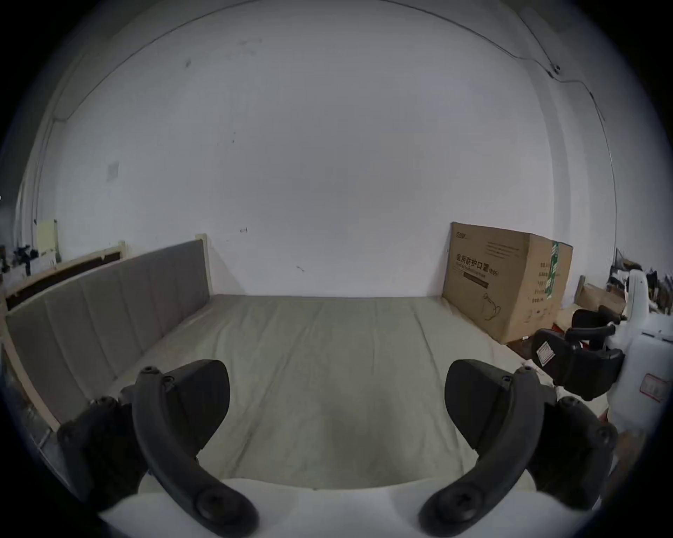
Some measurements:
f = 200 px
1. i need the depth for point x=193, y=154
About 893 mm.
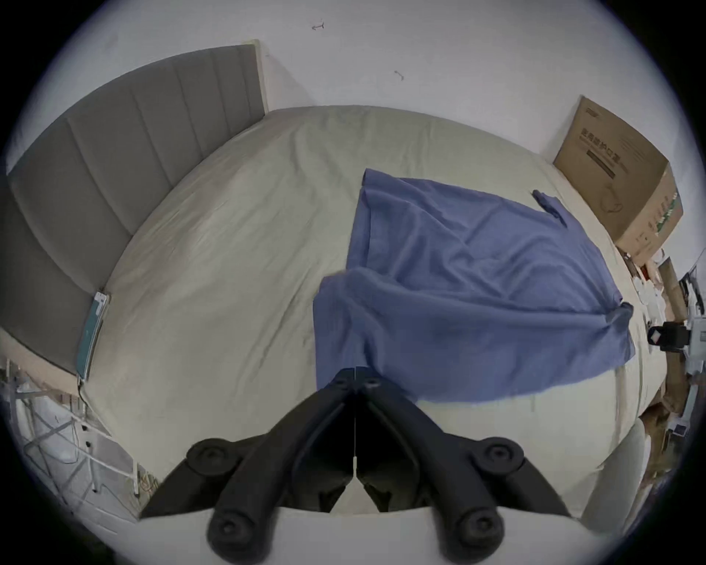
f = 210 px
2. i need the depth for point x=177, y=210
About 307 mm.
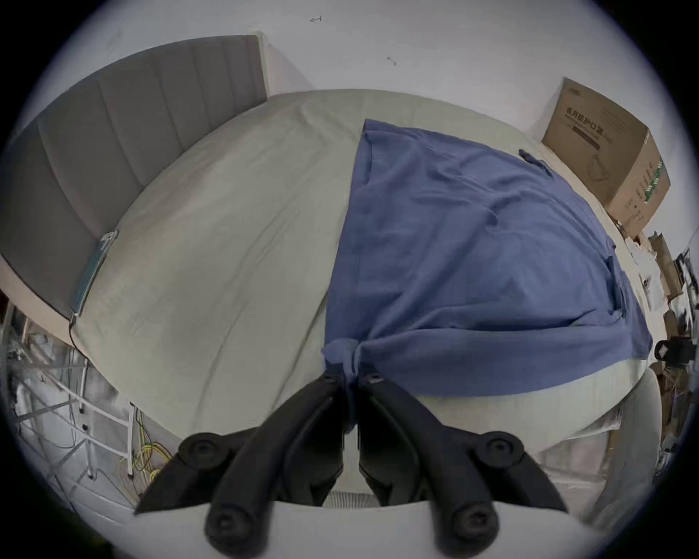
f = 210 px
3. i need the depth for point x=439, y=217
About 196 mm.
